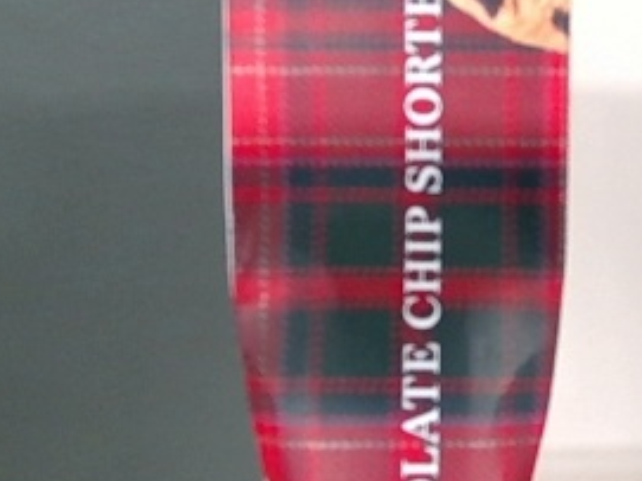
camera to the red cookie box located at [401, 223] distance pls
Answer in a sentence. The distance from the camera to the red cookie box located at [401, 223] is 0.104 m.
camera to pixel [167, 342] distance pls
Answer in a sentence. The distance from the camera to pixel [167, 342] is 0.404 m.
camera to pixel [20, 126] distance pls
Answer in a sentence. The distance from the camera to pixel [20, 126] is 0.388 m.
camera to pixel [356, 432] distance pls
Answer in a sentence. The distance from the camera to pixel [356, 432] is 0.106 m.
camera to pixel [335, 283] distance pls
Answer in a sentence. The distance from the camera to pixel [335, 283] is 0.105 m.
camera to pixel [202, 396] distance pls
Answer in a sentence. The distance from the camera to pixel [202, 396] is 0.408 m.
